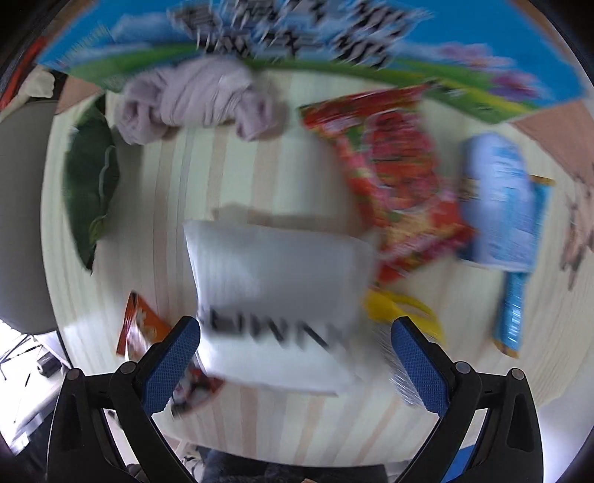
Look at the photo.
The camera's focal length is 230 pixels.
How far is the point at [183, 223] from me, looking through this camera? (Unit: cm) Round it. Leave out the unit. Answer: 19
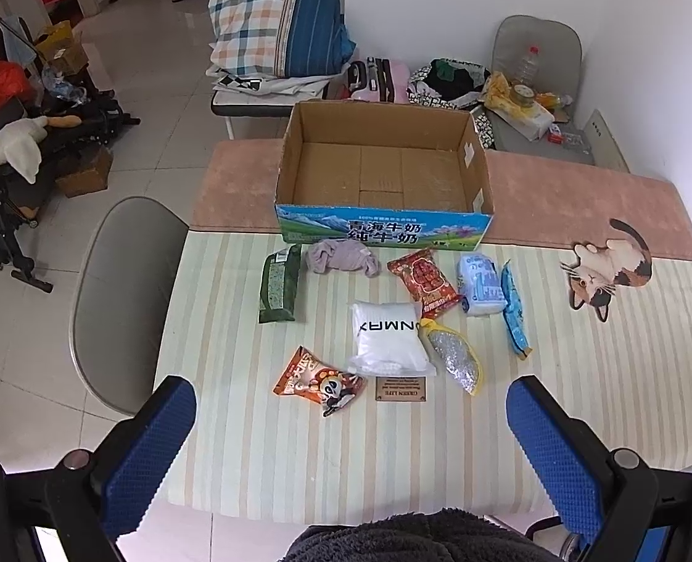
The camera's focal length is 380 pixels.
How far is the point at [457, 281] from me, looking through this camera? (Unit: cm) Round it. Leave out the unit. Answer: 62
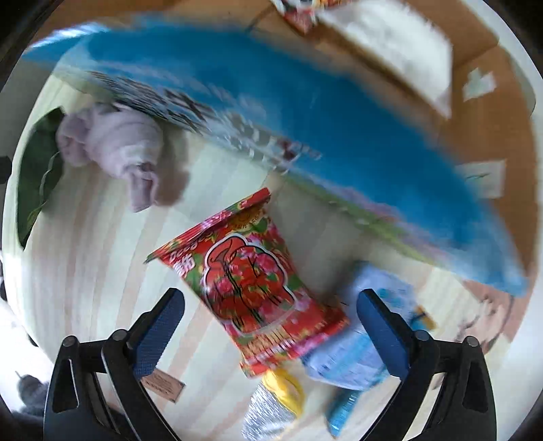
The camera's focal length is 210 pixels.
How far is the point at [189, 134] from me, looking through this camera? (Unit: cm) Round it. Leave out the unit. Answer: 12
